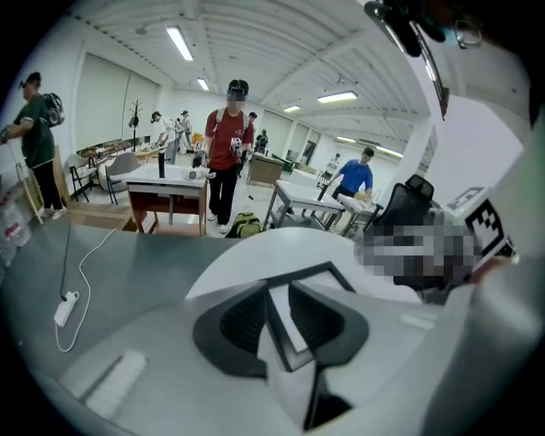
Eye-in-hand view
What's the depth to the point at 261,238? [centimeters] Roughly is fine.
27 cm.

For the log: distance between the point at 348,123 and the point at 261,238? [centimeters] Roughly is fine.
That's roughly 558 cm.

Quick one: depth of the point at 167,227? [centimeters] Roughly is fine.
The depth is 117 cm.

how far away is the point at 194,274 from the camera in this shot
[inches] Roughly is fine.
Its depth is about 29 in.

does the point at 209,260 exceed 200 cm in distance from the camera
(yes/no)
no

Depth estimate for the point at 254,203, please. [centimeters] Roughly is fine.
It's roughly 249 cm from the lens.

